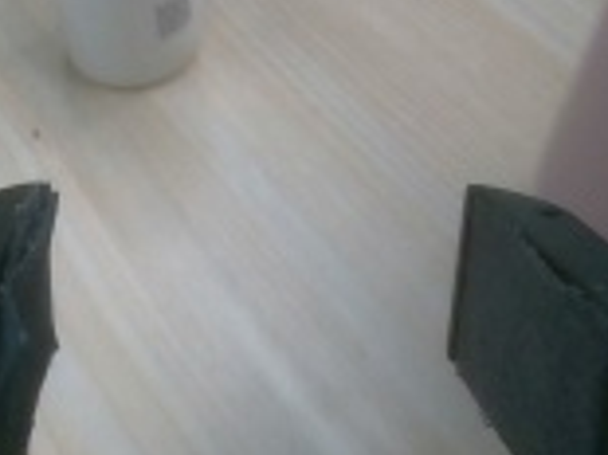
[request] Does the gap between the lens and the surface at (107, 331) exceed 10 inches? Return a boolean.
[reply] False
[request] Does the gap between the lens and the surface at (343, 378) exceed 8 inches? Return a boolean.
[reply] False
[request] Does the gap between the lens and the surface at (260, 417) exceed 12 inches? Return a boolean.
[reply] False
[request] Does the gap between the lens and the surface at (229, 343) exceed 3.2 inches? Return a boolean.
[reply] True
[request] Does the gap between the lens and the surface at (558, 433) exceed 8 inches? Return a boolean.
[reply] False
